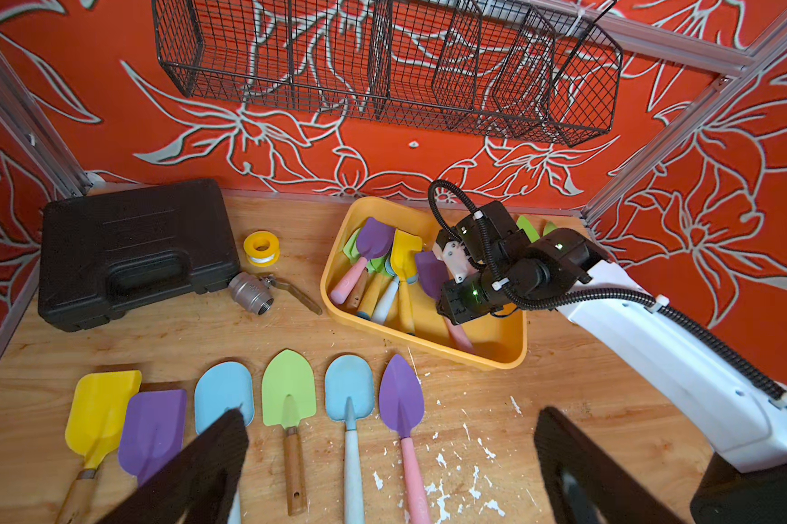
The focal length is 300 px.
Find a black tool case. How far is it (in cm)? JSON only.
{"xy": [137, 251], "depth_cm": 44.0}
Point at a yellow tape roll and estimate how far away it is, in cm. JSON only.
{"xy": [260, 247], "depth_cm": 56.8}
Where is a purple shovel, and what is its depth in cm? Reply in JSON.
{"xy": [429, 270], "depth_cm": 59.2}
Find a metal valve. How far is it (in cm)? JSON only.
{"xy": [253, 292], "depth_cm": 47.2}
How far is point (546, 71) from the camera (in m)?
0.533
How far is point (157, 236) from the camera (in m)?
0.460
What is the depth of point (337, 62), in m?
0.481
